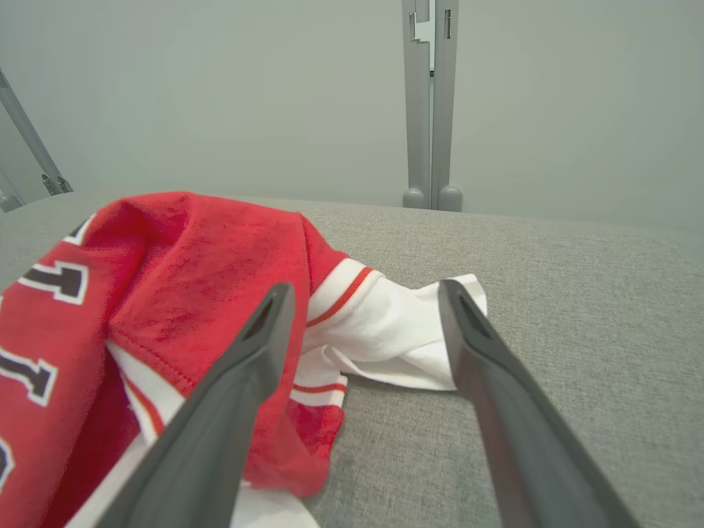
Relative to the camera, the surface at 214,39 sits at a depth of 0.606 m.
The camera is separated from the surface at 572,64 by 0.472 m.
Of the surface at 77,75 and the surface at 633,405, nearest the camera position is the surface at 633,405.
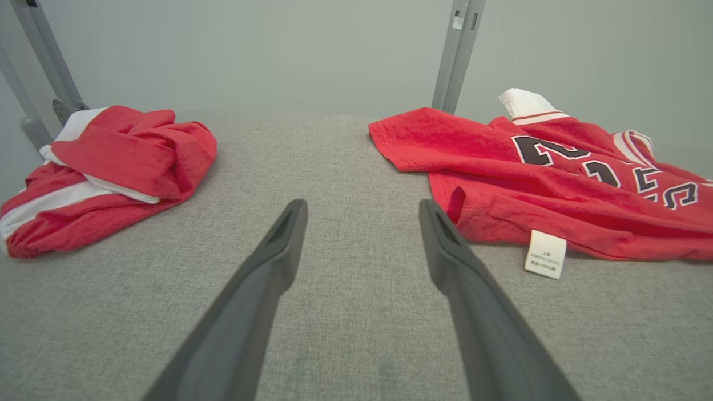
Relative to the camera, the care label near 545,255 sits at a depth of 0.206 m.
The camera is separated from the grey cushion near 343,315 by 0.178 m.
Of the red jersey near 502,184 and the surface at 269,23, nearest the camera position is the red jersey near 502,184.
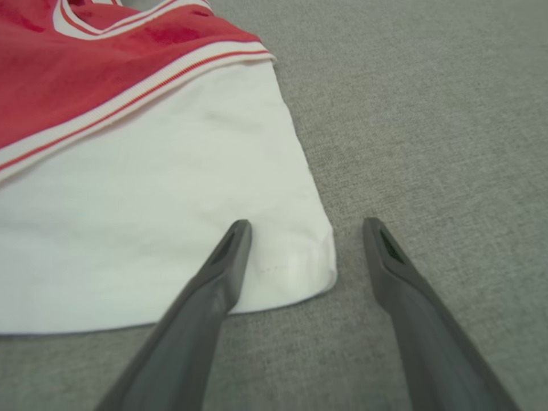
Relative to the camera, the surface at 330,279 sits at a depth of 0.090 m.
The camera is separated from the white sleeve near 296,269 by 0.092 m.
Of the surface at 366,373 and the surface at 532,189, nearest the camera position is the surface at 366,373.
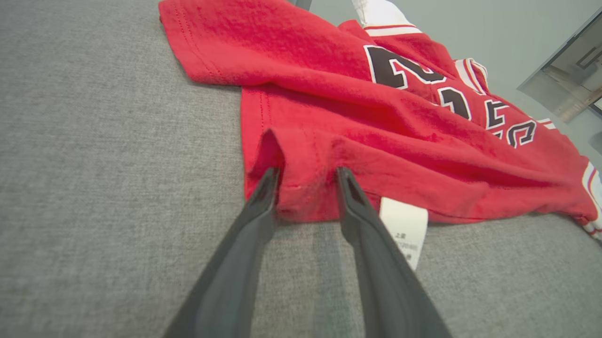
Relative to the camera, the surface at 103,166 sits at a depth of 0.097 m.
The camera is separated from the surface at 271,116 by 0.141 m.
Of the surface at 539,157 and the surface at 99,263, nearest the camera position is the surface at 99,263.
